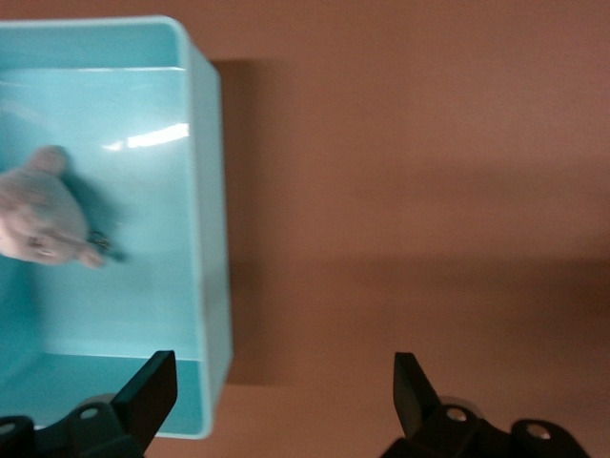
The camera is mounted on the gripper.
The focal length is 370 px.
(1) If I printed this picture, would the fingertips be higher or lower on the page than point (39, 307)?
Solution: Lower
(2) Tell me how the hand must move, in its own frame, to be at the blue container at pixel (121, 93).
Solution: Left: 16.5 centimetres, up: 17.7 centimetres, forward: 19.6 centimetres
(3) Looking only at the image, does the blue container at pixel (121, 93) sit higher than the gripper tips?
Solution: Yes
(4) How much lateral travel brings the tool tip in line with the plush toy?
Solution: Left: 20.5 centimetres
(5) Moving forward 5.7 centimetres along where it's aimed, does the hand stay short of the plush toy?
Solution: Yes
